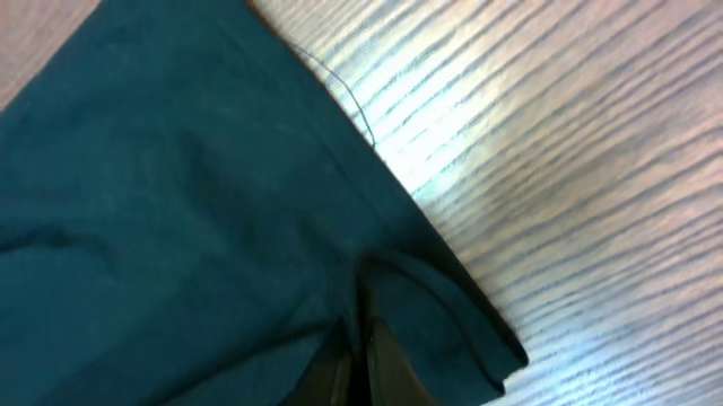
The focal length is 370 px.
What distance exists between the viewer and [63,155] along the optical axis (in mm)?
217

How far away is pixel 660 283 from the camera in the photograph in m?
0.16

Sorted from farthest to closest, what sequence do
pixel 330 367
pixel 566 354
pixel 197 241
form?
pixel 197 241, pixel 566 354, pixel 330 367

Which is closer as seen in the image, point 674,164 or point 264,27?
point 674,164

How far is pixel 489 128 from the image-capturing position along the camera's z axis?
17.3cm

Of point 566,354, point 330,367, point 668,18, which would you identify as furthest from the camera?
point 566,354

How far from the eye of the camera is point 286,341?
0.677 feet

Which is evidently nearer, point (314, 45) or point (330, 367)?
point (330, 367)

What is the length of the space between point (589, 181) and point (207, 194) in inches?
7.52

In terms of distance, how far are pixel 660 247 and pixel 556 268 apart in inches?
1.70

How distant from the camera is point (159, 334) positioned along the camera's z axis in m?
0.22

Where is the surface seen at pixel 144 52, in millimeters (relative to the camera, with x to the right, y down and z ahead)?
(-115, -80, 195)

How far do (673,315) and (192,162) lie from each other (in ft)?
0.80

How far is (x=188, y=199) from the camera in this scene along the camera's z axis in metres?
0.20

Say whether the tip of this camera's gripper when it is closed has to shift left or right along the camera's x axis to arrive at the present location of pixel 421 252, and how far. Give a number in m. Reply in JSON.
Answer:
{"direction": "right", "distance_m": 0.032}

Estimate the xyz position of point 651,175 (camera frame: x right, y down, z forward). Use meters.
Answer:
(0.128, -0.011, 0.158)

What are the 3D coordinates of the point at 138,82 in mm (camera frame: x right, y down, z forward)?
(-120, -65, 199)

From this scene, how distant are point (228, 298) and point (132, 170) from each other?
0.298ft

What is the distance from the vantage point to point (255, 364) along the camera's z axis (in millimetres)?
214

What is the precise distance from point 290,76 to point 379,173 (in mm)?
68

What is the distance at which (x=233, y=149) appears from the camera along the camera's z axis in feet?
0.65

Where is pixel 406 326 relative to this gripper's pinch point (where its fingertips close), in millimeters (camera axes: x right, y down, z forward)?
(24, 29, 91)

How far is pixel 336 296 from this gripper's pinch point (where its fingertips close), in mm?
101

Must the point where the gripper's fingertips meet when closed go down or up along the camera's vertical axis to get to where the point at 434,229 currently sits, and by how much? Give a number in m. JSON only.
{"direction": "up", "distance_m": 0.021}

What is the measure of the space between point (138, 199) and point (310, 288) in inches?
4.41

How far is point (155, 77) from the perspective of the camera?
196mm
